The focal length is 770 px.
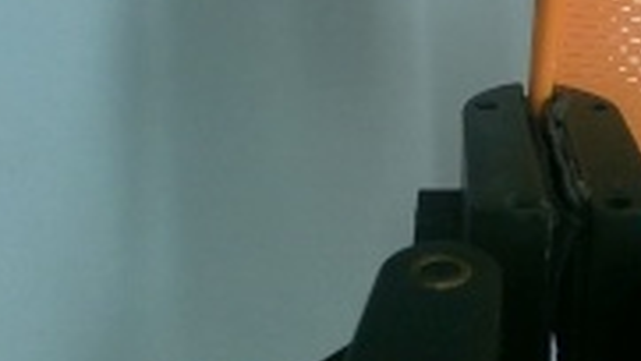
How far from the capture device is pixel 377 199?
0.172m

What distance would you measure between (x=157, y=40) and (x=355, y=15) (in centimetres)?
4.3

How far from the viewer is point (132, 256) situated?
0.154 m

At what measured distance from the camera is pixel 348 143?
0.171 meters

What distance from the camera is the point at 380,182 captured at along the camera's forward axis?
0.565 feet

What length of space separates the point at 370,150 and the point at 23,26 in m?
0.072

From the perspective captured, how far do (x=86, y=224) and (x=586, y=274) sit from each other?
10.4 cm

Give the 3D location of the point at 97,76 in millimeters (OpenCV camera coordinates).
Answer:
(-41, -20, 155)

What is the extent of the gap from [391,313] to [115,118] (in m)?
0.103

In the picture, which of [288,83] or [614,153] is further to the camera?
[288,83]

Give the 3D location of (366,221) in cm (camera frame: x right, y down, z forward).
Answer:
(1.1, 0.9, 17.0)

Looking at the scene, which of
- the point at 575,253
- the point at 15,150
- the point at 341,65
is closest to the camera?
the point at 575,253

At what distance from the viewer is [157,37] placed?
15.9cm

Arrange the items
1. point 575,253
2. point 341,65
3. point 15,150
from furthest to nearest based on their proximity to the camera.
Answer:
point 341,65 → point 15,150 → point 575,253

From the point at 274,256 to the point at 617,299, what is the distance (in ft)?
0.323

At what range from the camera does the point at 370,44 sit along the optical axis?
0.175 meters

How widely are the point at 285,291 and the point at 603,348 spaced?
0.313 feet

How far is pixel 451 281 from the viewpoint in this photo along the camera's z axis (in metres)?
0.068

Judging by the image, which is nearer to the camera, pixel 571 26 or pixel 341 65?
pixel 571 26

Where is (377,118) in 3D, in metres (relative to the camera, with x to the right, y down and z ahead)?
(0.013, -0.014, 0.174)

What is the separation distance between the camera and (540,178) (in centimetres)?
7.8

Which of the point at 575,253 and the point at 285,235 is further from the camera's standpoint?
the point at 285,235

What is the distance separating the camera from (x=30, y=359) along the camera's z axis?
5.81 inches
